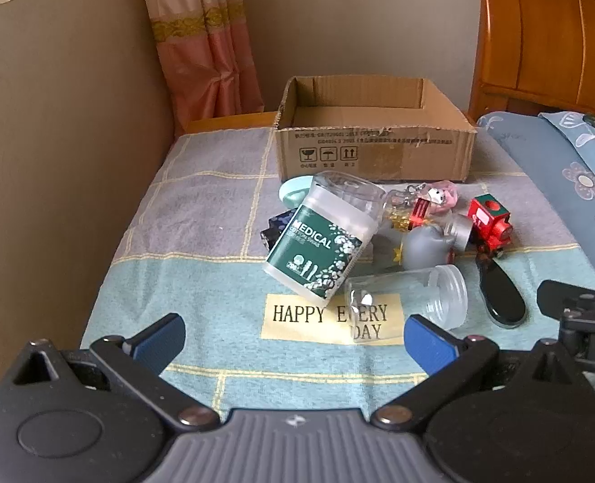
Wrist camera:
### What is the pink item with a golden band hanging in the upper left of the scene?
A curtain

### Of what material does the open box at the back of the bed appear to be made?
The open box appears to be made of corrugated cardboard.

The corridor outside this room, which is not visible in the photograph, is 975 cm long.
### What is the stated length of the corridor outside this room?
The stated length of the corridor is 975 cm.

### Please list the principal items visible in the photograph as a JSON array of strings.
["open box", "white tub with a green label", "clear cylindrical container", "black oval object", "red and green toy-like object", "grey rounded object", "bedspread", "curtain", "pillow", "wooden headboard", "robot gripper"]

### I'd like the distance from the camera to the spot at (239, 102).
84.5 centimetres

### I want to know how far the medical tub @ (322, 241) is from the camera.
26.6 centimetres

